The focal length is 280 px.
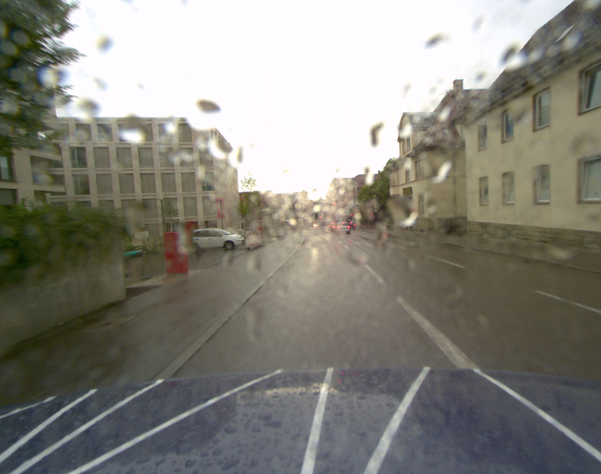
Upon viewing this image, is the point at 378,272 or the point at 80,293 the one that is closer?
the point at 80,293

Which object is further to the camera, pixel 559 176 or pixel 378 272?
pixel 559 176

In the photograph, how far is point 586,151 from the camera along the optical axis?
8528mm

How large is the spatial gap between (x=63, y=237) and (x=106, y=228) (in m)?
1.02

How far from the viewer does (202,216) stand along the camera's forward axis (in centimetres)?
4608

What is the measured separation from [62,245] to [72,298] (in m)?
0.91

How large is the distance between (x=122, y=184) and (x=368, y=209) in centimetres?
4105

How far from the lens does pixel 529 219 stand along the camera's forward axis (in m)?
11.5

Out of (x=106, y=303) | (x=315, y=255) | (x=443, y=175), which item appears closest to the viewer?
(x=106, y=303)

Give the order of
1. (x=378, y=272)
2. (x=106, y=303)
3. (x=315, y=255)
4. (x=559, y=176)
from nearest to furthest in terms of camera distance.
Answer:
1. (x=106, y=303)
2. (x=378, y=272)
3. (x=559, y=176)
4. (x=315, y=255)

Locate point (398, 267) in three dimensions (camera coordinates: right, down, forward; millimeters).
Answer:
(3419, 1056, 9511)

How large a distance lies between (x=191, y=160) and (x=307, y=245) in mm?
32225

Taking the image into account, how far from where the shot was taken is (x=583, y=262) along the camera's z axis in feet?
25.4

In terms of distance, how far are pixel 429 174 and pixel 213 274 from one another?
65.7ft

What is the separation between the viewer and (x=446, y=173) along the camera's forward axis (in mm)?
22823

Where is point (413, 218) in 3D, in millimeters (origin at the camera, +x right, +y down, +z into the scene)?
(11453, -1863, 27153)

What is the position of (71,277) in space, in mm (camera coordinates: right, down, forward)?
(-3689, 640, 5156)

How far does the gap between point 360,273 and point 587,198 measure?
27.8 ft

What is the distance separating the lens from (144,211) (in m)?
44.9

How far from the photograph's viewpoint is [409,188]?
1090 inches

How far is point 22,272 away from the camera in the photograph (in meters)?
4.31

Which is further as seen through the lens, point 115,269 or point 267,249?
point 267,249

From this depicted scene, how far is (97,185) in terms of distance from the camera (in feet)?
143
